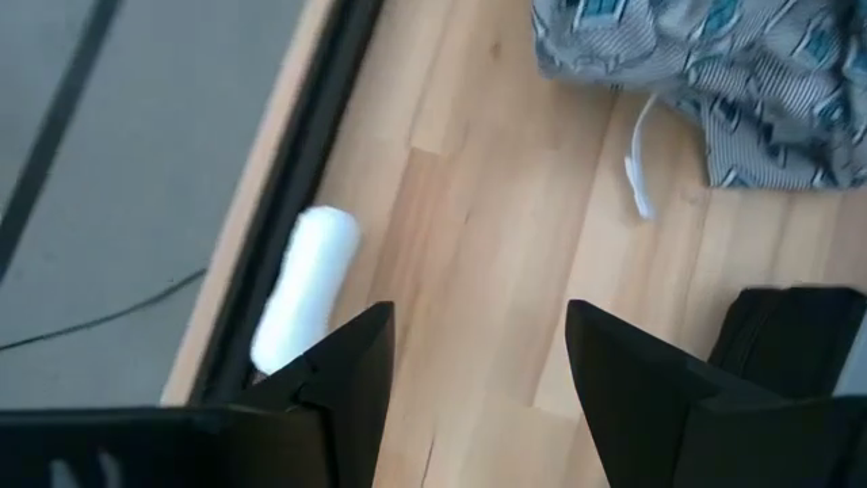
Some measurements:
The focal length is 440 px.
If the gripper moved right, as seen from its wrist camera, would that carry it toward the white roll at (327,235)?
=> no
Which of the gripper's sides, right or left, faces away from the white roll at (327,235) from the wrist camera's view?
=> right
Which side of the patterned cloth at (753,63) would you tap to send it toward the middle of the picture, left or right?
=> right
